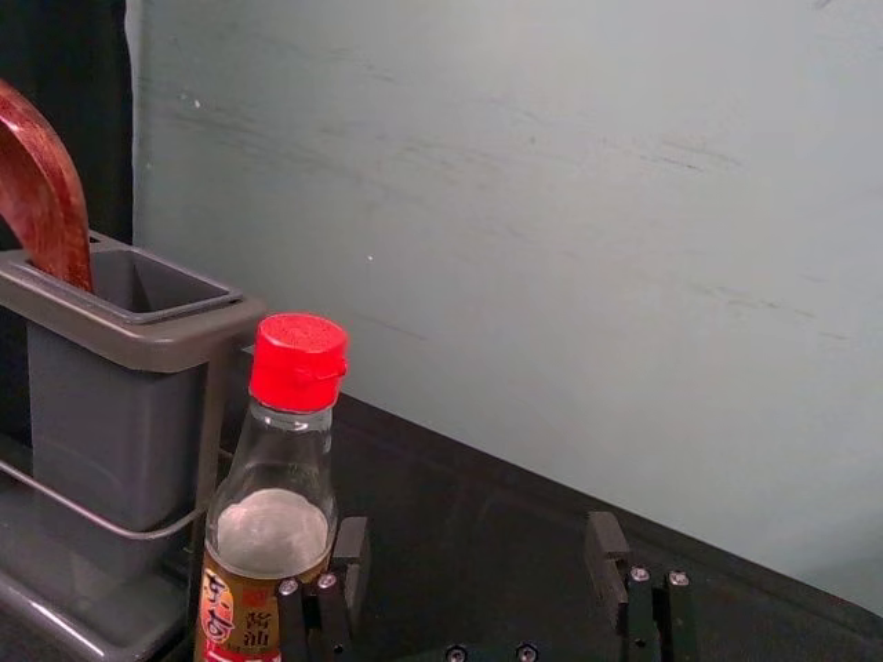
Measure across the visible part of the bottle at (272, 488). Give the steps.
True span: about 4.0 cm
Endpoints: (221, 484), (334, 495)
Span in pixels = sqrt((334 - 221)^2 + (495 - 484)^2) = 114 px
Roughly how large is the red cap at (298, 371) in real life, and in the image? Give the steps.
True span: about 3.4 cm
Endpoints: (293, 410), (306, 313)
Span in pixels = sqrt((306 - 293)^2 + (410 - 313)^2) = 98 px
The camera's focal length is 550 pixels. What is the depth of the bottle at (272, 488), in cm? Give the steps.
Distance = focal length * true span / span in pixels = 550 * 4.0 / 114 = 19.3 cm
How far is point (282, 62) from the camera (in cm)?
73.9
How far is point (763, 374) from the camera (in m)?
0.641
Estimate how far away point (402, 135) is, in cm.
71.1
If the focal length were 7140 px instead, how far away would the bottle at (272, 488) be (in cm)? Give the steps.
Distance = focal length * true span / span in pixels = 7140 * 4.0 / 114 = 250.5 cm
